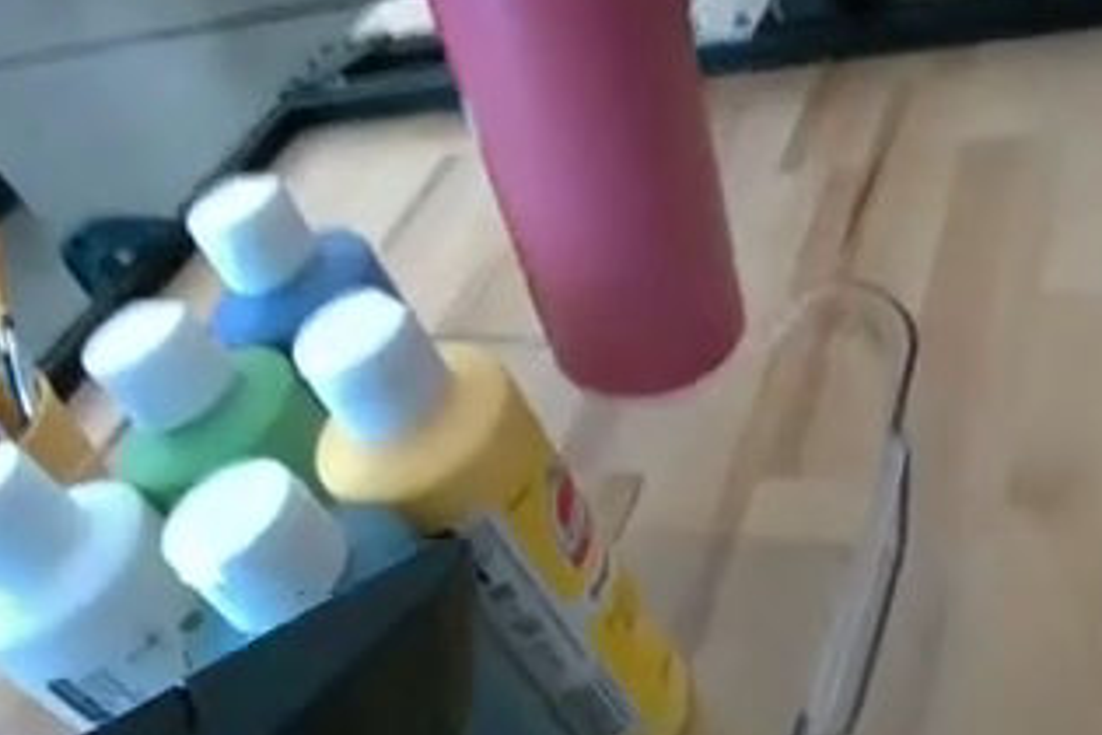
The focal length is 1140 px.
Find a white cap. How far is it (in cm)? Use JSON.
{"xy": [155, 362], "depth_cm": 26.8}
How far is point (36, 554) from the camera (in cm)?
25.3
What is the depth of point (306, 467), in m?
0.29
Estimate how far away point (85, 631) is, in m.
0.26
